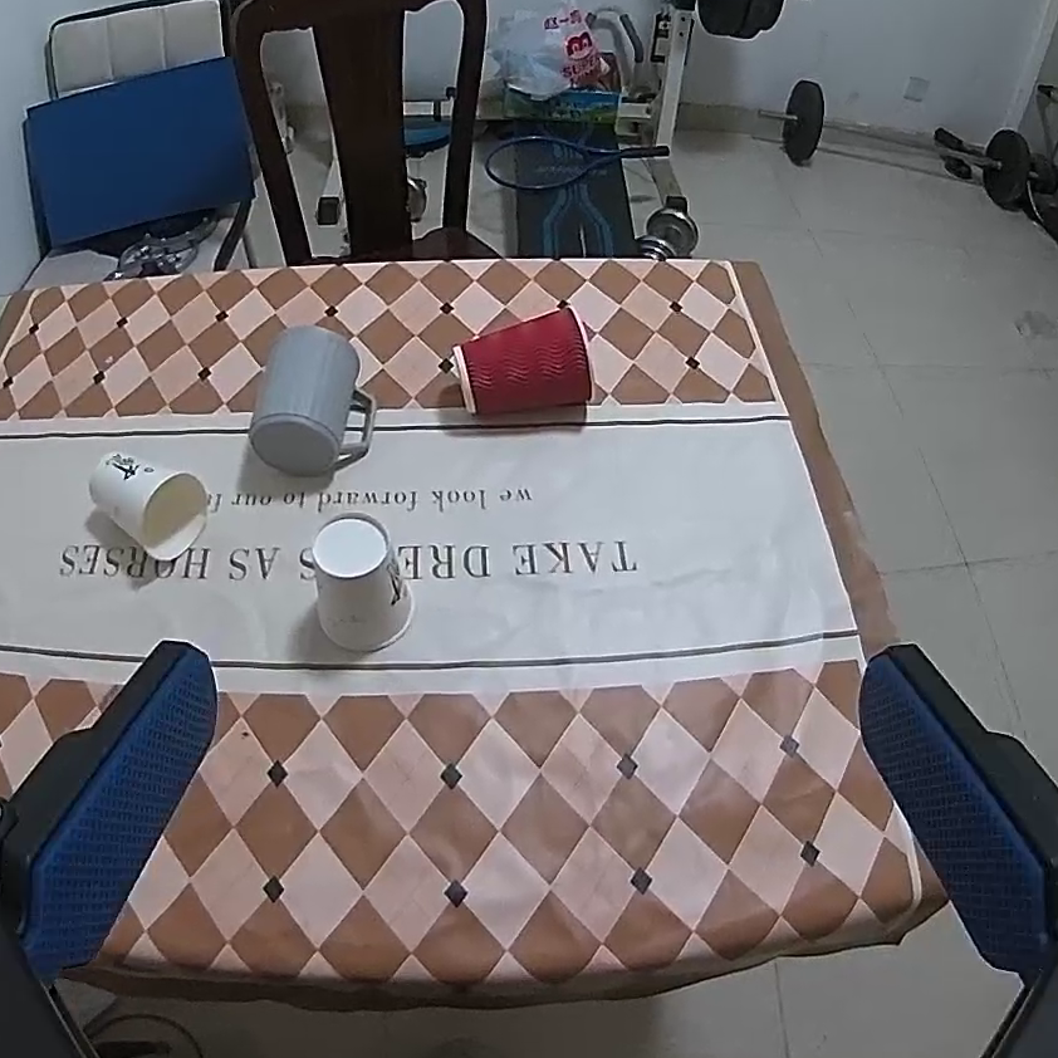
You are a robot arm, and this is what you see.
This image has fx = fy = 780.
Query: Which side edge of the image, right or left, would the grey mug reach if pushed sideways along the longest route out?
Result: Right.
Query: Is it false that the grey mug sits left of the photo's centre?
Result: No.
Query: If the white paper cup near 363,592 slides right in the image, does the sideways gap between it and the red ribbed cup near 524,365 get smaller?
Result: Yes.
Query: If a hook dragged the white paper cup near 363,592 horizontally until it lined up with the picture's centre, would it move right or left?
Result: Right.
